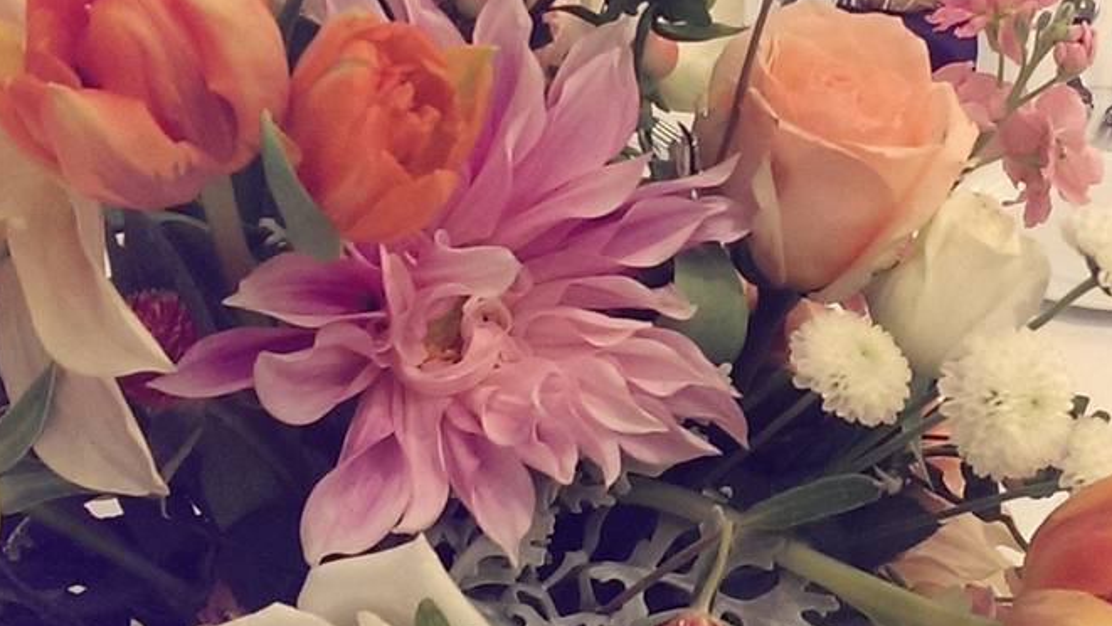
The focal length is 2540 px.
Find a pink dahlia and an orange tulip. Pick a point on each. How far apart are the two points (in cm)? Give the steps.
Pink dahlia: pixel (493, 317), depth ≈ 67.9 cm
Orange tulip: pixel (137, 58), depth ≈ 62.6 cm
Difference in the image plane ≈ 10.6 cm
Depth difference = 67.9 - 62.6 = 5.3 cm
Straight-line distance = sqrt(difference in the image plane^2 + depth difference^2) = sqrt(10.6^2 + 5.3^2) = 11.9 cm
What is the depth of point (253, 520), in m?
0.693
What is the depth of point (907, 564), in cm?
73.0
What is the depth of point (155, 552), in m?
0.705
